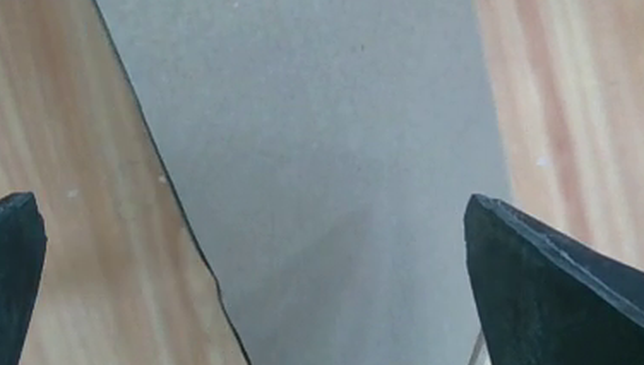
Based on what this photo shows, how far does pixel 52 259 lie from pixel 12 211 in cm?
11.7

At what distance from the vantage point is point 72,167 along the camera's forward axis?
24.4 centimetres

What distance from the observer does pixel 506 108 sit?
34.4cm

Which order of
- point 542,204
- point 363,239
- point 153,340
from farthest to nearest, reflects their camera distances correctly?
point 542,204
point 153,340
point 363,239

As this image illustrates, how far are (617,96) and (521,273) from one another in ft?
0.938

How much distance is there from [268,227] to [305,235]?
0.040 ft

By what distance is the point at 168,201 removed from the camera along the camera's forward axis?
0.862 feet

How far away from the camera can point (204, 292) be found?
271 millimetres

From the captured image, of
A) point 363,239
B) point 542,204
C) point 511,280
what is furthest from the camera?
point 542,204

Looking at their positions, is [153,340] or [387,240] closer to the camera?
[387,240]

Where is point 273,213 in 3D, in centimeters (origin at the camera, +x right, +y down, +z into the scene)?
(-0.9, 0.5, 12.8)

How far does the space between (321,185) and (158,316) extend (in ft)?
0.468

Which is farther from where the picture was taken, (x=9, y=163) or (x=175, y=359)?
(x=175, y=359)

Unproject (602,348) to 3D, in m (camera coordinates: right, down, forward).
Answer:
(0.035, 0.021, 0.099)

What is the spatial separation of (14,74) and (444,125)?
14.1 cm

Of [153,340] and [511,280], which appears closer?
[511,280]

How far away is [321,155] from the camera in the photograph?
140 mm

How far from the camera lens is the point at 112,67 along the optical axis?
25.0 cm

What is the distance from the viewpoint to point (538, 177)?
0.355 meters

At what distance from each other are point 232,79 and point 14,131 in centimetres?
14.6

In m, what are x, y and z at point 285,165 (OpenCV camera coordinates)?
(-0.007, -0.003, 0.130)

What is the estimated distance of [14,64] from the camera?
0.233m

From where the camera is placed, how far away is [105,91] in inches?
9.81
